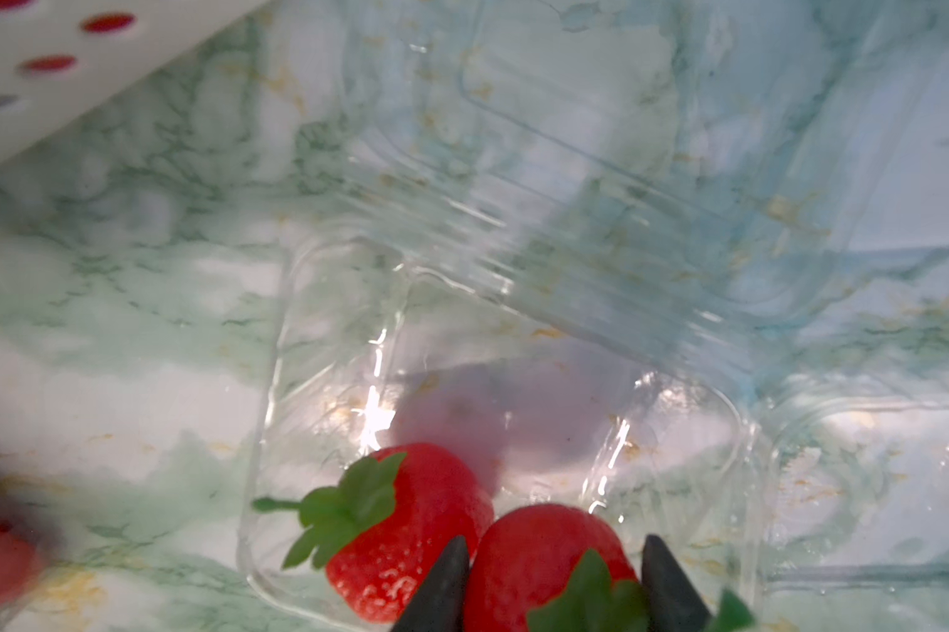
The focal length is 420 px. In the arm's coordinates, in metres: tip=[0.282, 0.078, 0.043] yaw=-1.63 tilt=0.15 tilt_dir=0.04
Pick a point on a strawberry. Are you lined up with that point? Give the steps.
Strawberry: at (529, 578)
Spot straight below the gripper: (539, 562)
Offset right in the picture ≈ -0.002 m
Offset up in the picture ≈ 0.012 m, ignoring height (the point only appears below the landing spot because of the viewpoint)
Picture right, in the arm's axes = (cos(yaw), sin(yaw)) = (cos(-1.63), sin(-1.63)) = (-0.059, -0.998)
Picture up, in the arm's axes = (-sin(yaw), cos(yaw)) = (0.998, -0.059)
Move = offset right × picture right + offset up × picture up = -0.002 × (-0.059, -0.998) + 0.012 × (0.998, -0.059) = (0.012, 0.001) m
New position = tip + move = (0.282, 0.078) + (0.012, 0.001) = (0.294, 0.079) m
Length of the move = √(0.012² + 0.001²) = 0.012 m
Lined up (within 0.02 m)? 0.012 < 0.02, so yes
